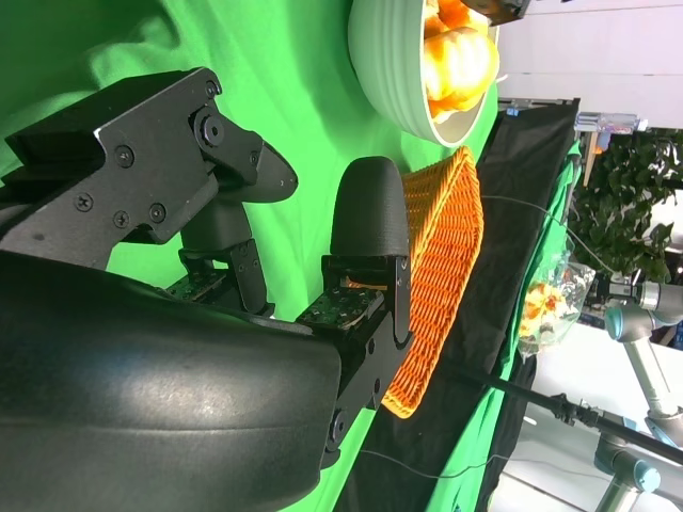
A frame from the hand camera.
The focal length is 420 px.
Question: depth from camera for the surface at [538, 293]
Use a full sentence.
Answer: In this image, the depth of the surface at [538, 293] is roughly 99.2 cm.

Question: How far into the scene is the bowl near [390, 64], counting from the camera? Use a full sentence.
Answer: The distance from the camera to the bowl near [390, 64] comes out to 32.3 cm.

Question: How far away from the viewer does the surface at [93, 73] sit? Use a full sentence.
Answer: The distance between the lens and the surface at [93, 73] is 20.9 cm.

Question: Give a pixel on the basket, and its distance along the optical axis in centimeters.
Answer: [438, 277], 56.7 cm

